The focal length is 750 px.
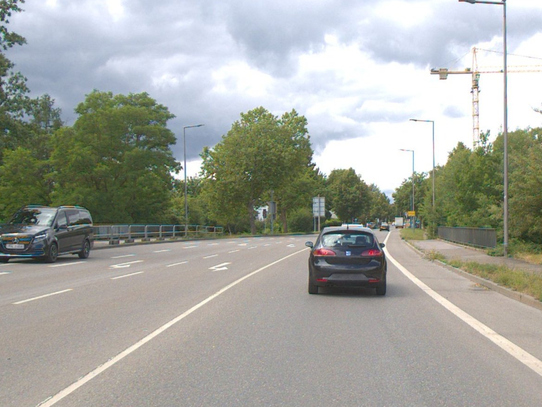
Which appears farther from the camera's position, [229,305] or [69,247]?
[69,247]

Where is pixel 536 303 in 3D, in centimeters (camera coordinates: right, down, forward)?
(514, 185, 1418)

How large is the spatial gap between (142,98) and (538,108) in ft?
107

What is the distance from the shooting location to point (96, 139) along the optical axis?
6214 cm

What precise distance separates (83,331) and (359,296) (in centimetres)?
668

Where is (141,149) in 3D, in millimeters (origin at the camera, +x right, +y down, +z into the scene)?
(-9522, -3806, 56484)

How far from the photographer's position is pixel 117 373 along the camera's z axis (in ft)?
24.7

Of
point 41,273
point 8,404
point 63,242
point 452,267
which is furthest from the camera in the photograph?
point 63,242

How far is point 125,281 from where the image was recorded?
18275mm

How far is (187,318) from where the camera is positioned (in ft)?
38.3

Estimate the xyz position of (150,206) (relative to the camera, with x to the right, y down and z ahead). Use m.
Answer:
(-9.89, 0.22, 63.32)

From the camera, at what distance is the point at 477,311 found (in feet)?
42.2

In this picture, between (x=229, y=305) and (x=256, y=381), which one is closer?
(x=256, y=381)

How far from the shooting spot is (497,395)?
21.8 ft

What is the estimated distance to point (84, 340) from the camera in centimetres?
957

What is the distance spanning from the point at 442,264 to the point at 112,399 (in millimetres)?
21836

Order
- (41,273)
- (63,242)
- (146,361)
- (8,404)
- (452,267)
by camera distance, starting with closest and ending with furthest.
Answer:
(8,404) < (146,361) < (41,273) < (452,267) < (63,242)

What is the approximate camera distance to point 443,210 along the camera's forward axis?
63458 mm

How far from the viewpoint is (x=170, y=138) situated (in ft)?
208

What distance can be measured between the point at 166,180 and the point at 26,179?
11.1 meters

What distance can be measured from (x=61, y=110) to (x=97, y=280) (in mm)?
52349

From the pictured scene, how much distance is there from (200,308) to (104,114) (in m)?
46.6

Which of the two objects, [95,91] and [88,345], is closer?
[88,345]
